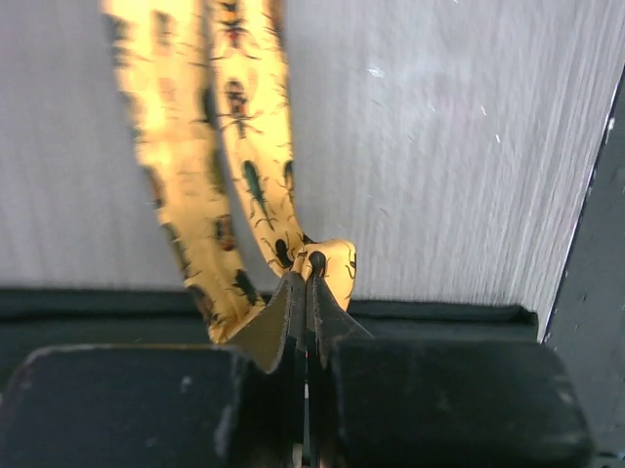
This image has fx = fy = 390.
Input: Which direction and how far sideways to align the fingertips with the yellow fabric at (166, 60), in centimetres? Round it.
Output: 7 centimetres left
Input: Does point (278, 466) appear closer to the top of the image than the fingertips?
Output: no
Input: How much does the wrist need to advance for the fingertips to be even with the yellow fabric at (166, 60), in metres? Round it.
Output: ~0.10 metres
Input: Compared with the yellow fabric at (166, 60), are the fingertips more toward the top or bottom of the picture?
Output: bottom
